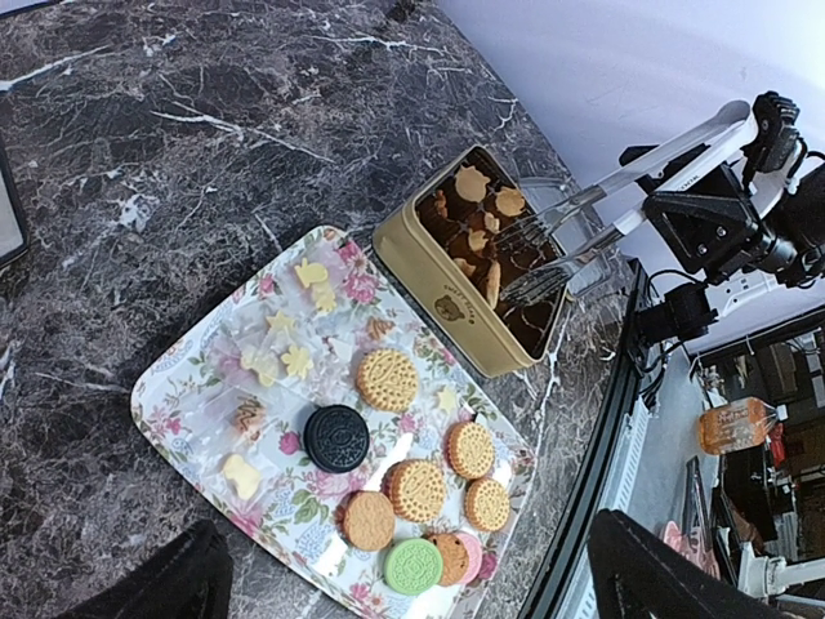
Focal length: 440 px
Horizontally in the image, the golden cookie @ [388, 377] is, relative to the flowered tray @ [187, 396], to the right.
The flowered tray @ [187, 396] lies, in relation to the gold tin @ [407, 250], on the left side of it in the image.
Along the image's vertical axis, the golden cookie is displaced from the gold tin @ [407, 250] in this direction: down.
the on-screen vertical direction for getting the gold tin @ [407, 250] to the flowered tray @ [187, 396] is down
Pushing the gold tin @ [407, 250] to the flowered tray @ [187, 396] moves it, in depth from the camera, closer
